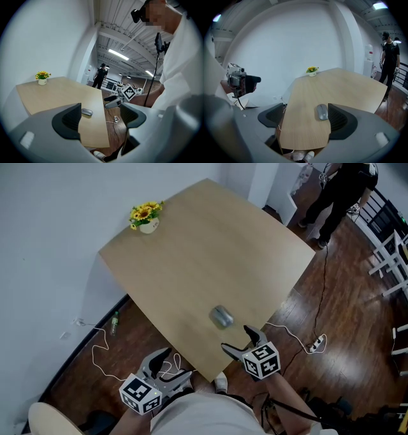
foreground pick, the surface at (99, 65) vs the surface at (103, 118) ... surface at (103, 118)
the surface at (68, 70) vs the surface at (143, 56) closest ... surface at (68, 70)
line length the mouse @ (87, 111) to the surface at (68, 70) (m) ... 1.2
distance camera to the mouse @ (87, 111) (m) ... 0.4
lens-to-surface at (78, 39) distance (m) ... 0.9
